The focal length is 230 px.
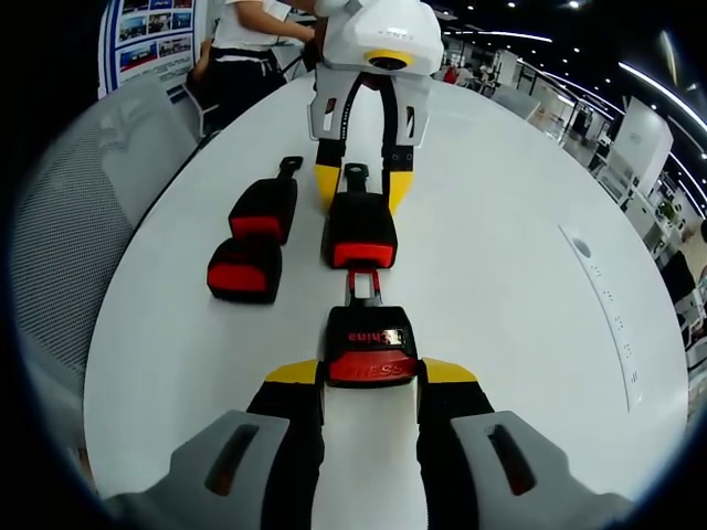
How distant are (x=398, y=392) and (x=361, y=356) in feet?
0.134

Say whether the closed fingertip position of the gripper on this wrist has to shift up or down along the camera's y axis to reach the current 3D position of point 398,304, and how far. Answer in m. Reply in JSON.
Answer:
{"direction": "up", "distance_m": 0.031}

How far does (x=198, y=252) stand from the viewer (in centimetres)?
17.8

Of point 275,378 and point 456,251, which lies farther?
point 456,251

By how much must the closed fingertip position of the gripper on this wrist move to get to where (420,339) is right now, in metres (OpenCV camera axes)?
(0.035, -0.009, 0.024)

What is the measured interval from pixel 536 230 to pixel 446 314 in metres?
0.205

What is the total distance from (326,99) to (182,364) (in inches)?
8.84

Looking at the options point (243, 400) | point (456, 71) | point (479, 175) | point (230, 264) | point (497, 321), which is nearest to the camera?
point (243, 400)

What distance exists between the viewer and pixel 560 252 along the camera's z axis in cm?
22.6

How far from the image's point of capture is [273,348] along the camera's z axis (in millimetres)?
137

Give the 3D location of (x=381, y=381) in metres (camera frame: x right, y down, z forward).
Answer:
(0.010, 0.064, 0.112)

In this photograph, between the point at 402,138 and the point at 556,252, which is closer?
the point at 402,138

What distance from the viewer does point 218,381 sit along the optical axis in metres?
0.116

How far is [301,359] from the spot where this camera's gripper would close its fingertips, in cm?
4.3

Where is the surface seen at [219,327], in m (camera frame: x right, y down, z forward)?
(-0.102, 0.047, 0.139)

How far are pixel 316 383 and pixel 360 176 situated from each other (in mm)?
221

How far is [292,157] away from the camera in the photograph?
279 millimetres

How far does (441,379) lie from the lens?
0.085 meters

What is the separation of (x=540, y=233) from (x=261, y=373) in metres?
0.340

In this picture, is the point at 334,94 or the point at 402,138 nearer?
the point at 334,94

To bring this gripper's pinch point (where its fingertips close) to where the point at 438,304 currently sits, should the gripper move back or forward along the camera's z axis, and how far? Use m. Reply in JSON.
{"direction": "forward", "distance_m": 0.043}

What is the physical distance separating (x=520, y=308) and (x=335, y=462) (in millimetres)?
187

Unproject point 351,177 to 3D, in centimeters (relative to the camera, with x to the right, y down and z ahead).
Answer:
(-1.2, -9.4, 24.8)

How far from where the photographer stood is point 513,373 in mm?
133

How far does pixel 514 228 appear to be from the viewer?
0.789 feet

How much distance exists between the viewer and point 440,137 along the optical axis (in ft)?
1.305

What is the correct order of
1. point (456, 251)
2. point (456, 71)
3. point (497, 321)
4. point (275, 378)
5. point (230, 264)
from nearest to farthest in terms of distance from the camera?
point (275, 378)
point (230, 264)
point (497, 321)
point (456, 251)
point (456, 71)
